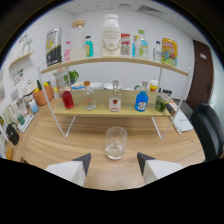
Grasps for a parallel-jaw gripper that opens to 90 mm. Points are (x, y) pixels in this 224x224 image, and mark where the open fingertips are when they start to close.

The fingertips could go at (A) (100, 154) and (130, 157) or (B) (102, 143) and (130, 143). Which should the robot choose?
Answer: B

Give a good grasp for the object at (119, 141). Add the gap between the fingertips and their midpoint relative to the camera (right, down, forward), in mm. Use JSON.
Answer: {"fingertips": [[103, 139], [129, 140]], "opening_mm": 82, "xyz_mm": [14, 85, 258]}

